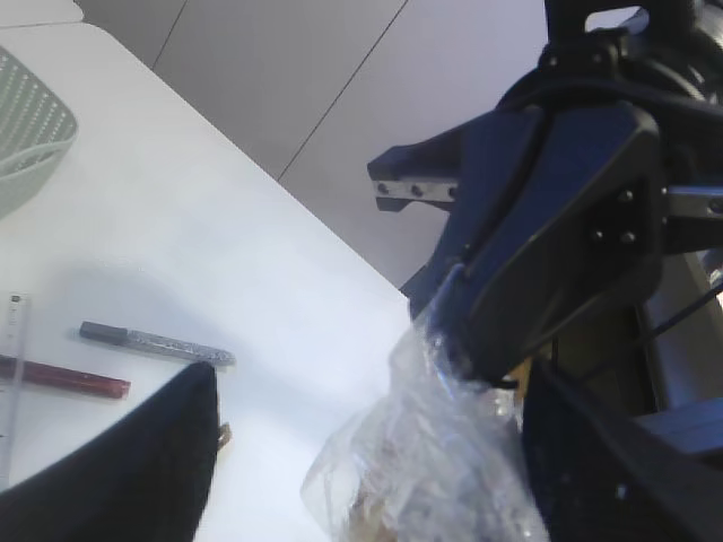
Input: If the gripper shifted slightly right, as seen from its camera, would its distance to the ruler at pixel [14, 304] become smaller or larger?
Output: Larger.
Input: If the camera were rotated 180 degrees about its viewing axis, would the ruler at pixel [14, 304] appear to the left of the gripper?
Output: No.
